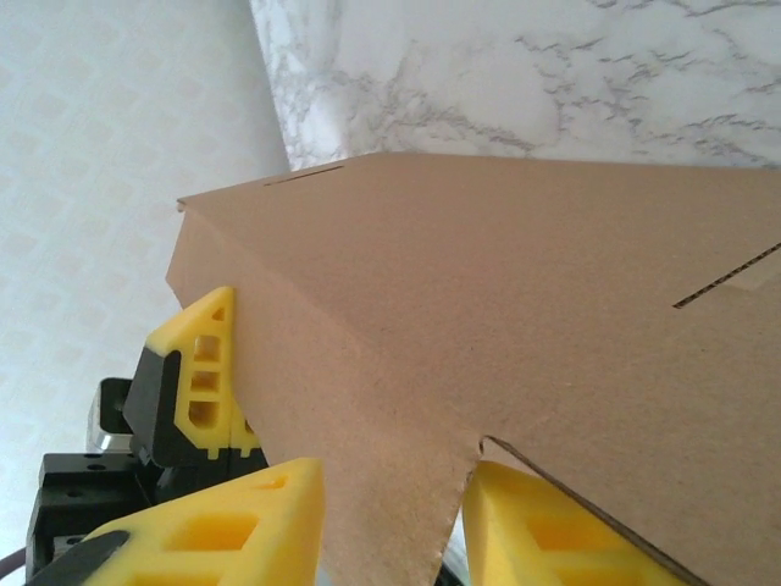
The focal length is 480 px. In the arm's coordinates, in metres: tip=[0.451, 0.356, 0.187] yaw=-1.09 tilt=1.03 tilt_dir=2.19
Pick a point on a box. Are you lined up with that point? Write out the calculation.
Box: at (565, 320)
Spot straight below the gripper: (401, 478)
Gap right in the picture ~ -0.005 m (as if seen from straight overhead; perspective puts the point's pixel right of the landing spot)
Gap up in the picture ~ 0.019 m
Picture right, in the arm's axes = (cos(yaw), sin(yaw)) = (cos(-1.09), sin(-1.09)) = (0.462, -0.887)
Picture up, in the arm's axes = (-sin(yaw), cos(yaw)) = (0.887, 0.462)
Move = gap right * picture right + gap up * picture up = -0.005 * (0.462, -0.887) + 0.019 * (0.887, 0.462) = (0.015, 0.013) m
Goal = tip + move = (0.451, 0.356) + (0.015, 0.013) = (0.466, 0.369) m
Distance to move = sqrt(0.015**2 + 0.013**2) = 0.01985 m
Lined up (within 0.02 m)? 0.01985 < 0.02, so yes
